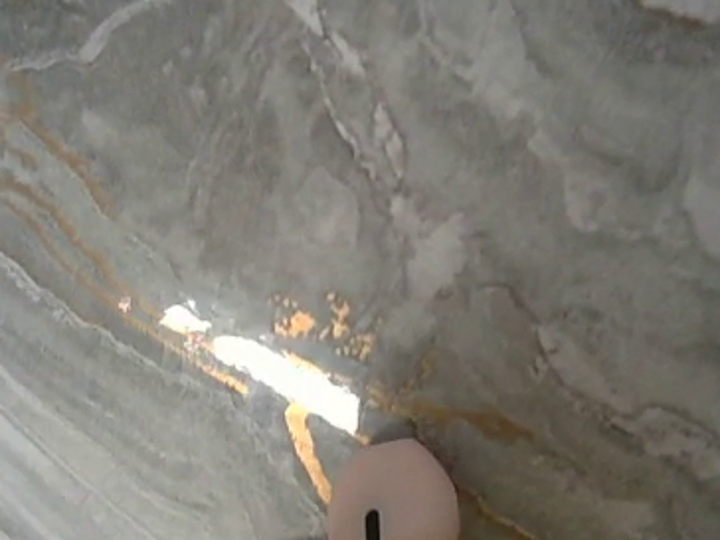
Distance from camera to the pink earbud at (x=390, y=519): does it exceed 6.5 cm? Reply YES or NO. YES
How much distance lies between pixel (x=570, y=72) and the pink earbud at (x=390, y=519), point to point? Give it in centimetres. 5.2 cm
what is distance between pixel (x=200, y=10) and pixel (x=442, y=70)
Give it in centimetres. 2.9 cm
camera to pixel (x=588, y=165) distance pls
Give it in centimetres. 7.8 cm
